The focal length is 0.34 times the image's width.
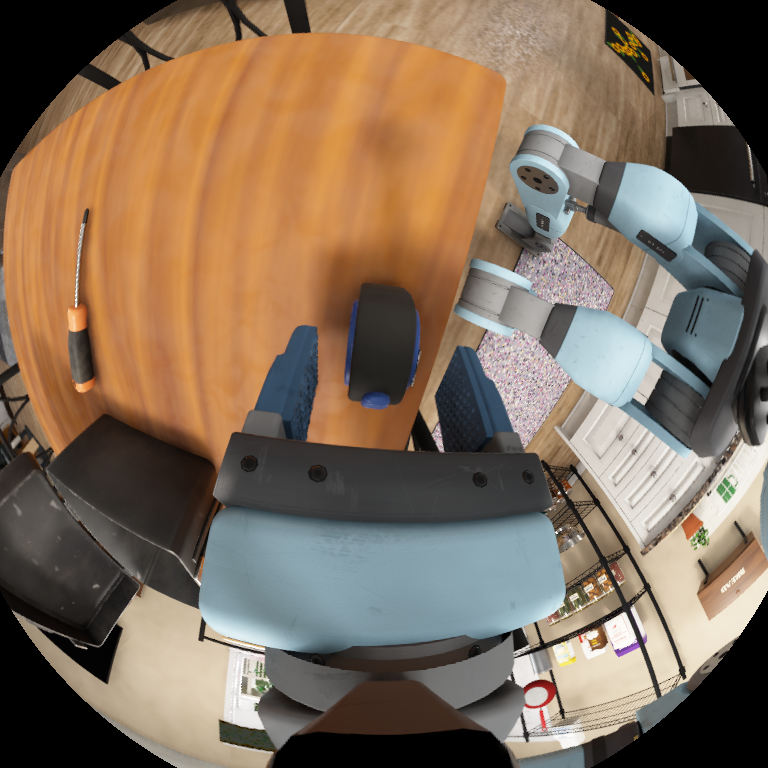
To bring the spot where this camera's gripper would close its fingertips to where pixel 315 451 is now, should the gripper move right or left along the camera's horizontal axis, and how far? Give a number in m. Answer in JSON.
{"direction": "left", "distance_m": 0.017}

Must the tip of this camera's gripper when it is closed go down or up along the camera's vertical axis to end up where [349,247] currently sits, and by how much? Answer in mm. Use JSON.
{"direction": "up", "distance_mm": 83}

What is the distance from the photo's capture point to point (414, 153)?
130mm

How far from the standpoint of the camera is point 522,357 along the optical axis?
105.6cm

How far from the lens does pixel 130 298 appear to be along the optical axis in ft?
0.496

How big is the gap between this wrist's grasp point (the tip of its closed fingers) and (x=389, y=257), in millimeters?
85

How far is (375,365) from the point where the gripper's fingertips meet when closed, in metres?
0.004

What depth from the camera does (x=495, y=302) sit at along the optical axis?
0.421 metres

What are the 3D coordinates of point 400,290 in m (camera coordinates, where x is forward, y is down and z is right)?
(0.155, -0.058, 0.010)

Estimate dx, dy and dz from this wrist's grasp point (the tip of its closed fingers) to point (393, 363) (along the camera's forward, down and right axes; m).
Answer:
(0.002, -0.001, 0.005)

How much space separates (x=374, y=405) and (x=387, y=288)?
0.072 metres

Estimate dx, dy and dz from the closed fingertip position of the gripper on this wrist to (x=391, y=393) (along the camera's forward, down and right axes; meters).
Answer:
(0.012, 0.015, 0.005)

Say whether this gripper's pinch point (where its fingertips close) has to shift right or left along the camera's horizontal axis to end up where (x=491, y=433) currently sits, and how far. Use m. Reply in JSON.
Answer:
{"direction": "right", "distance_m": 0.039}

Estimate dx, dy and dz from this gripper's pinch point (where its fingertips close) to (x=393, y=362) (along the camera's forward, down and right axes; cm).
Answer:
(0.2, -0.1, 0.5)

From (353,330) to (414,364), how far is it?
0.037m

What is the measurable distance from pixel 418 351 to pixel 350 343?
3.6 centimetres

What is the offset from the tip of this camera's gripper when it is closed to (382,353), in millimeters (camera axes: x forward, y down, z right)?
(0, -6, 0)

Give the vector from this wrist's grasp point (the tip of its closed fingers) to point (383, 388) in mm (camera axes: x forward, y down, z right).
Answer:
(9, 12, 0)

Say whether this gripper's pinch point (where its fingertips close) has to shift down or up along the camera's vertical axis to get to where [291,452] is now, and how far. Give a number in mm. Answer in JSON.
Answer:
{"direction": "down", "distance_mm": 27}

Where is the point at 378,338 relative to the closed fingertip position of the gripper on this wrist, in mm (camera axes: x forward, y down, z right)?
(-1, -13, -2)
